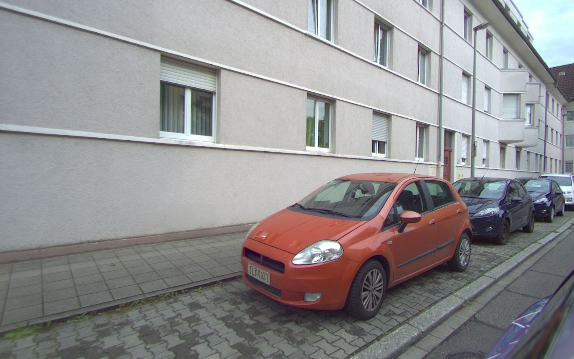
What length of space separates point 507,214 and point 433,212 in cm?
391

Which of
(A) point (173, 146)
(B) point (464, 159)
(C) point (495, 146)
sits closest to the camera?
(A) point (173, 146)

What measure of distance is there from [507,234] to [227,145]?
6393 mm

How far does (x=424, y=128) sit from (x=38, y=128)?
1314cm

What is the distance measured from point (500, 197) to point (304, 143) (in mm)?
5553

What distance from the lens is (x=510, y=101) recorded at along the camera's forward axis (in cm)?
1861

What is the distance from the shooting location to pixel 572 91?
3594 centimetres

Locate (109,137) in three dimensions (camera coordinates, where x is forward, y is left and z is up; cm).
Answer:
(486, 284, 61)

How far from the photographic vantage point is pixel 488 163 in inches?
693

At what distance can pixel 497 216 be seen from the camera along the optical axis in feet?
21.0

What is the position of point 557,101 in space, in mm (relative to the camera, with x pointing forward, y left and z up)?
(31647, -29276, 7629)

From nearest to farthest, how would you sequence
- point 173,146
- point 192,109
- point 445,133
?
1. point 173,146
2. point 192,109
3. point 445,133

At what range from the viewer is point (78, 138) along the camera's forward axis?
4610 mm

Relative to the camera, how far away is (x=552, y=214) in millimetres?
9962

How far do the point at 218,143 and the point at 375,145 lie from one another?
6143 millimetres

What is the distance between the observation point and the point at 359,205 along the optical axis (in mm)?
4844

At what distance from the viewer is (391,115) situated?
10.5 m

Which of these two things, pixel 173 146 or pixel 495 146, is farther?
pixel 495 146

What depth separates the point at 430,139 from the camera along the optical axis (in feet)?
40.9

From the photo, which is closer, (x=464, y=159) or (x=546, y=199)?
(x=546, y=199)

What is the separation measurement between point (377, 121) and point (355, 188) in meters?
5.81

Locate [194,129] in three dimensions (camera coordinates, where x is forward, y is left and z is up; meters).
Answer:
(6.43, 1.93, 0.96)
